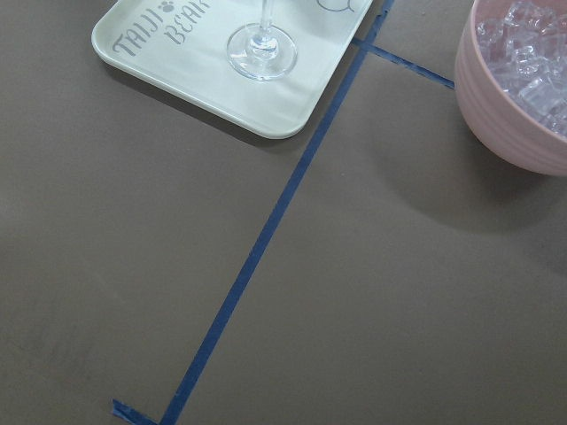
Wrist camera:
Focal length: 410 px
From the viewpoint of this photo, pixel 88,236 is 0.329 m away.
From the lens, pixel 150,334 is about 0.308 m away.
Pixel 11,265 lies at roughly 0.315 m from the camera.
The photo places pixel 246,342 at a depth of 0.313 m.
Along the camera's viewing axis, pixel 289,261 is 0.339 m out.
